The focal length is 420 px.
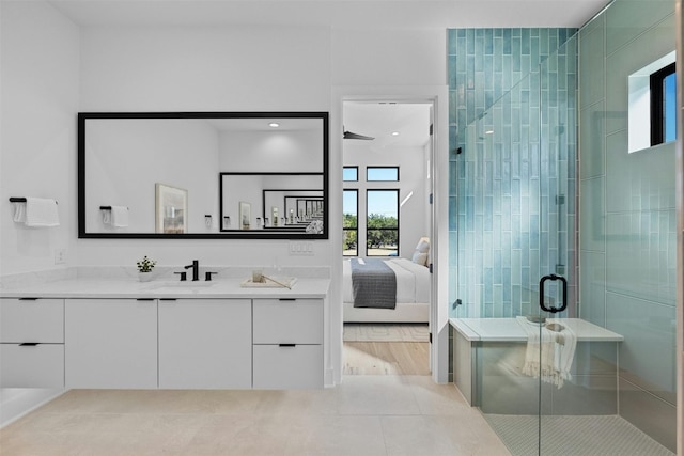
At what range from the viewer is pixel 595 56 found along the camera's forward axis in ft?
5.25

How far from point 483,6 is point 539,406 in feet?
8.01

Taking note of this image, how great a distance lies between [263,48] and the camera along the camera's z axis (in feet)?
10.0

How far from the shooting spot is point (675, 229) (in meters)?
1.25

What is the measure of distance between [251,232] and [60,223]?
1306mm

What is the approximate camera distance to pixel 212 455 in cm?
220

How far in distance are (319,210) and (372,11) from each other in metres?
1.41

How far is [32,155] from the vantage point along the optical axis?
2646 millimetres

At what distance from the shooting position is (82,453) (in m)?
2.20

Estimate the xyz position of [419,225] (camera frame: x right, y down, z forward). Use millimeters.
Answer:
(1453, -40, 7844)

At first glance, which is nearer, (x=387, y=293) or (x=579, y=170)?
(x=579, y=170)

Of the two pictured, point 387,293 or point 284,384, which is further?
point 387,293

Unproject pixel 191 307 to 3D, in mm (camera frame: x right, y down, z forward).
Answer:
(-848, 447, 2363)

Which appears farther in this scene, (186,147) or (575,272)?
(186,147)

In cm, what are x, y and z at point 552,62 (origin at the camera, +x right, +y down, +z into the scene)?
(93, -74, 186)

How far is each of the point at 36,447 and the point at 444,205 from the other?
113 inches

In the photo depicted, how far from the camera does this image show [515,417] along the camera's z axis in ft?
7.23

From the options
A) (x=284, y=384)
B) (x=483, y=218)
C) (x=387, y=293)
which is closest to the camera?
(x=284, y=384)

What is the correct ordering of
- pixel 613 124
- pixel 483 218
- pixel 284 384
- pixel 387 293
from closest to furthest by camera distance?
pixel 613 124
pixel 284 384
pixel 483 218
pixel 387 293

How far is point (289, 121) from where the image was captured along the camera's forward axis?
3.05 m

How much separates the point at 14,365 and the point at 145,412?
781mm

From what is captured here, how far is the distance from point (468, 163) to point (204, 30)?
2.15 metres

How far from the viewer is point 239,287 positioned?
257cm
